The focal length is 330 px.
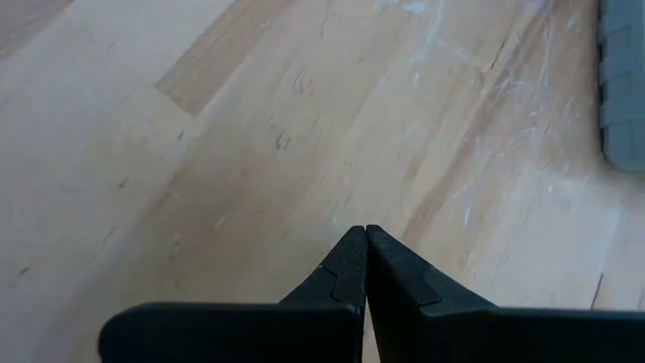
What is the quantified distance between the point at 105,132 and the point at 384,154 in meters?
0.097

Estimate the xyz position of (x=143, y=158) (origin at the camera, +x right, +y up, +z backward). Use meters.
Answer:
(-0.055, 0.008, -0.099)

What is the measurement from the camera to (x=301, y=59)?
12.0 centimetres

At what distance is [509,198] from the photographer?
0.162 meters

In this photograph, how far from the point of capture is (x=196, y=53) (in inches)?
4.17

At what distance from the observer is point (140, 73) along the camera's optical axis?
0.099 m

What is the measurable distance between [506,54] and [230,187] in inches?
6.03

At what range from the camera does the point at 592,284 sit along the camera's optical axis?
0.186 m

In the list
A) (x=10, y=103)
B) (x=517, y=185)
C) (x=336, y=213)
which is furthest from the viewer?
(x=517, y=185)

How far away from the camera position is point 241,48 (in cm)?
11.2

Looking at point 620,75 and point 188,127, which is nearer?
point 188,127

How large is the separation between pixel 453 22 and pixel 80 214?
0.166 meters

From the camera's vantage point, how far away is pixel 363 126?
0.130 meters

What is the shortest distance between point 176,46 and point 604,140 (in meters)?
0.236

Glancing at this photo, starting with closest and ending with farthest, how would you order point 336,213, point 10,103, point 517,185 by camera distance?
point 10,103, point 336,213, point 517,185

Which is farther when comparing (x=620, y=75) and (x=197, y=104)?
(x=620, y=75)

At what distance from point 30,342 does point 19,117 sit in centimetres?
6.1

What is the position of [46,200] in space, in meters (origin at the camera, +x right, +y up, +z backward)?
(-0.077, -0.004, -0.089)

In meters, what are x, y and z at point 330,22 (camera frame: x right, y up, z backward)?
(0.002, 0.063, -0.126)

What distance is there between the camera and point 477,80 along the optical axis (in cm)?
15.7

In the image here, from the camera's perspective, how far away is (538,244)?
169mm

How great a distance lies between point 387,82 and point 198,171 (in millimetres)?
83

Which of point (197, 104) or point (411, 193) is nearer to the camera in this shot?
point (197, 104)
